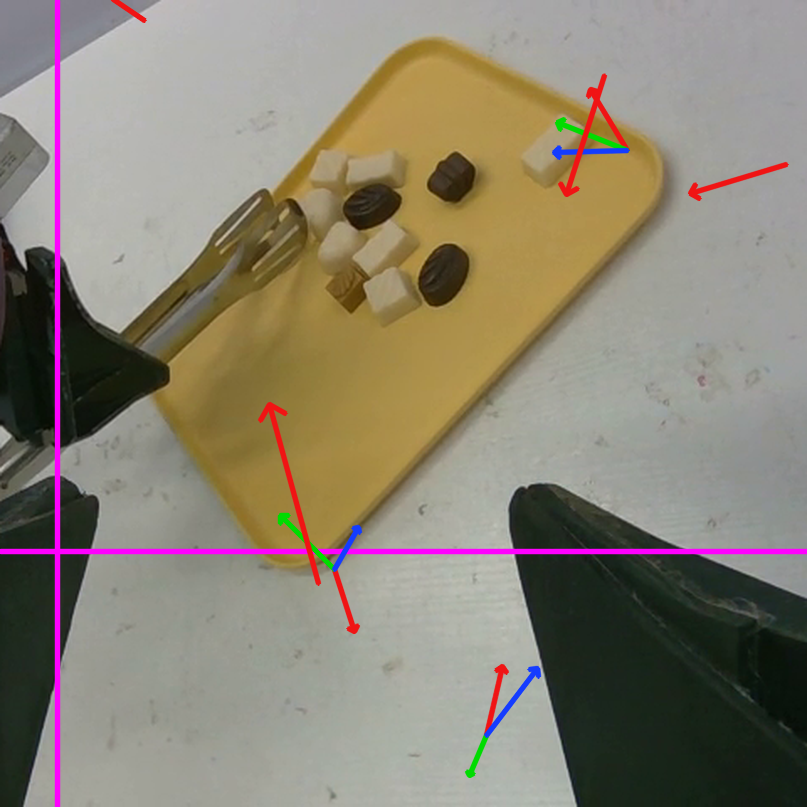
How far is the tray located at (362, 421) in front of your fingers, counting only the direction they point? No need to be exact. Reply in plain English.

Along where the gripper points, the separation between its tips and the tray located at (362, 421) is 18 cm.

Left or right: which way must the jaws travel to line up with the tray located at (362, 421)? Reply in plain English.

To grasp the tray located at (362, 421), the jaws have to slide right.

